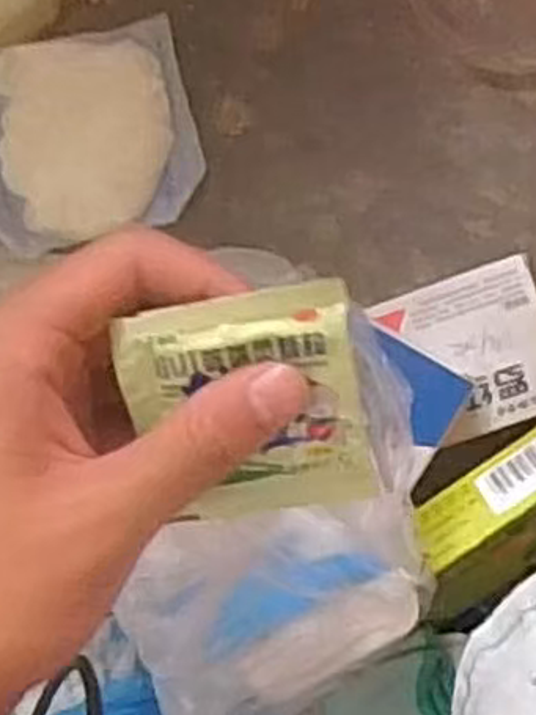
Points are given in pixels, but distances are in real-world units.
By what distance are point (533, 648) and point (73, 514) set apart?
0.202 metres

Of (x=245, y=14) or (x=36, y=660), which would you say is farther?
(x=245, y=14)

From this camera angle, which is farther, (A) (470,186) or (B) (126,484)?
(A) (470,186)

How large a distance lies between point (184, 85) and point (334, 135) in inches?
2.89

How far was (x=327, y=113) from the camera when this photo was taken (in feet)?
1.687

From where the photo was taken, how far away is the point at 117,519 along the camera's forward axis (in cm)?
24.1

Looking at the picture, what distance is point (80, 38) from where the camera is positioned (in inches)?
19.70

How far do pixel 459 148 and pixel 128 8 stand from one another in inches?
6.66

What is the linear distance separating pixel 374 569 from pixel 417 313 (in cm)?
12.3

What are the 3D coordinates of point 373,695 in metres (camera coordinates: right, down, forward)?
(0.047, 0.150, 0.471)

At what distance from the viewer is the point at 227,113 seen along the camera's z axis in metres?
0.512

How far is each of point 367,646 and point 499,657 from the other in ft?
0.208

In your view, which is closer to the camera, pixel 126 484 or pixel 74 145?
pixel 126 484

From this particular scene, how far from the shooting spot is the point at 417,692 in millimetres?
473

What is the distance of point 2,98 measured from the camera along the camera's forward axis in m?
0.493

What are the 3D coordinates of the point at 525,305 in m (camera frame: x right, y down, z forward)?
(0.112, -0.022, 0.479)

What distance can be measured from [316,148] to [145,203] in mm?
84

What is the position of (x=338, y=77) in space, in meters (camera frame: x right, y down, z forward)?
(0.033, -0.130, 0.514)

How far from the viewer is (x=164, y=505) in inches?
9.77

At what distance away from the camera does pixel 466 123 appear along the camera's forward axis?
1.680ft

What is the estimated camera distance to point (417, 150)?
51.4cm
